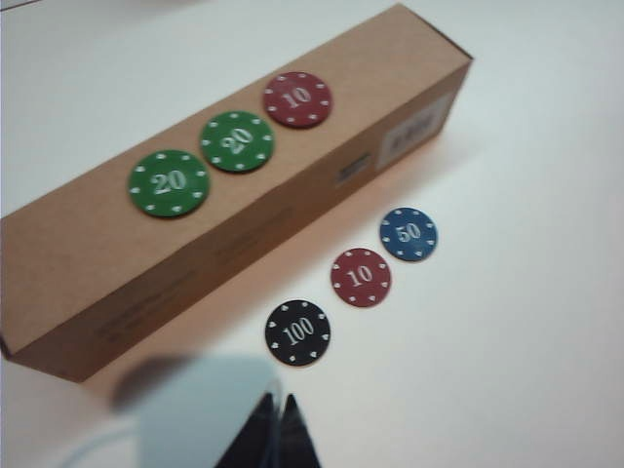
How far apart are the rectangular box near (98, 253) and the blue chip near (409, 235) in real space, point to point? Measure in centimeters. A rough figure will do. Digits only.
18
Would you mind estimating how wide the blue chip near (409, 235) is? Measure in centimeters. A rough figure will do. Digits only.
4
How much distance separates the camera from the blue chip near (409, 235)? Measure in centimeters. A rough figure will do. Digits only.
29
